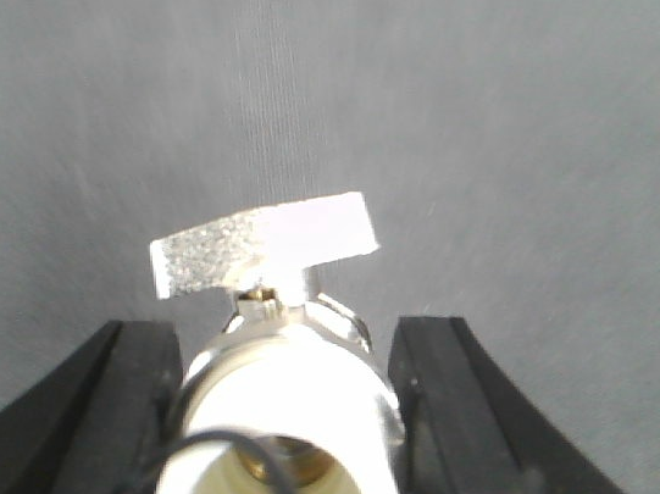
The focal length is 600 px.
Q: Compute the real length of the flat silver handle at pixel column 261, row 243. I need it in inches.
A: 1.6 in
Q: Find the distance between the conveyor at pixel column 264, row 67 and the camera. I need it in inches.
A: 13.5 in
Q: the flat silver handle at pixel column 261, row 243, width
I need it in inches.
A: 0.5 in
